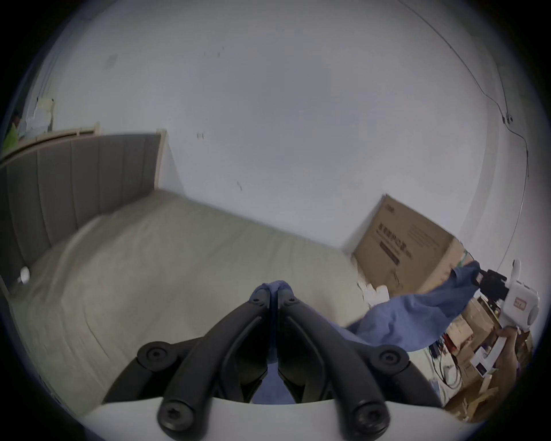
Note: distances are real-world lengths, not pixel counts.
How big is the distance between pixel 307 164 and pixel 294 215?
0.32m

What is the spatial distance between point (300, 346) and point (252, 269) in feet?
1.91

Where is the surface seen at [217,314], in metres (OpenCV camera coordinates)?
(-0.164, 0.262, 0.391)

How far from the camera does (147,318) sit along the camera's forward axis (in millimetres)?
280

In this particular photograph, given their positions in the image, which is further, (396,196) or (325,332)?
(396,196)

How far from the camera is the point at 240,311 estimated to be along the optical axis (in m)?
0.08

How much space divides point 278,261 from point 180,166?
84.8 cm

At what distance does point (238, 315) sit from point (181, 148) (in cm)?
109.6

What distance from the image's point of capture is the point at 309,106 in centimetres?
76.7

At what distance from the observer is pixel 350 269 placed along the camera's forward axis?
0.89 m

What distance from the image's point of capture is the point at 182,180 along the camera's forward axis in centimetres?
93.8

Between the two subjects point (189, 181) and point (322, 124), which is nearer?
point (322, 124)

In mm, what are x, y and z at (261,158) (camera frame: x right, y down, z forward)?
(-83, -364, 898)

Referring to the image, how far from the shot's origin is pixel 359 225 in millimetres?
1064

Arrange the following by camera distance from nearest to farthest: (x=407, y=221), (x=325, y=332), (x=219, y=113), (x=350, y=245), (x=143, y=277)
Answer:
(x=325, y=332), (x=143, y=277), (x=407, y=221), (x=219, y=113), (x=350, y=245)

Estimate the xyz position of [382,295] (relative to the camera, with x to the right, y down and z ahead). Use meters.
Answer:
(0.539, 0.374, 0.655)

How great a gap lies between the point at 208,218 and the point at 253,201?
0.30 meters

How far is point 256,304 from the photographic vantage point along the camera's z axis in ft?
0.29

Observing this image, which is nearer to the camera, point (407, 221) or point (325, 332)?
point (325, 332)

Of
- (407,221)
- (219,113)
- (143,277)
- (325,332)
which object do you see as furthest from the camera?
(219,113)

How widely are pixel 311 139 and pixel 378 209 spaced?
0.67 metres

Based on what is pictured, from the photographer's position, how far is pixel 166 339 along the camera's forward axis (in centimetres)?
26.3

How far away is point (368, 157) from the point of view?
2.865ft
